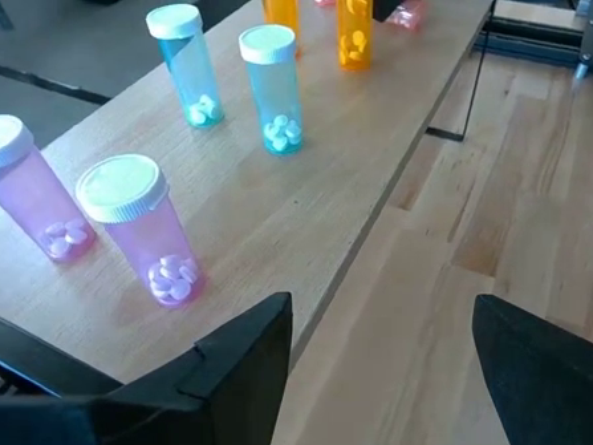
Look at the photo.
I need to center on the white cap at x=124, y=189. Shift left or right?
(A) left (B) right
(A) left
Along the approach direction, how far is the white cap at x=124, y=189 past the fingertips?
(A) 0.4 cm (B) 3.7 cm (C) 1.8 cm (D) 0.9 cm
(B) 3.7 cm
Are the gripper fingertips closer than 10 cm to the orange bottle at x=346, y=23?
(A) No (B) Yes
(A) No
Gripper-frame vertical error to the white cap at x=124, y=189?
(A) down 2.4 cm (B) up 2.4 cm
(B) up 2.4 cm
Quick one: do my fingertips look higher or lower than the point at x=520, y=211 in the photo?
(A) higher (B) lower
(B) lower
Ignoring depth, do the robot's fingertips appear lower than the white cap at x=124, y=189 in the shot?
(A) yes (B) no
(A) yes
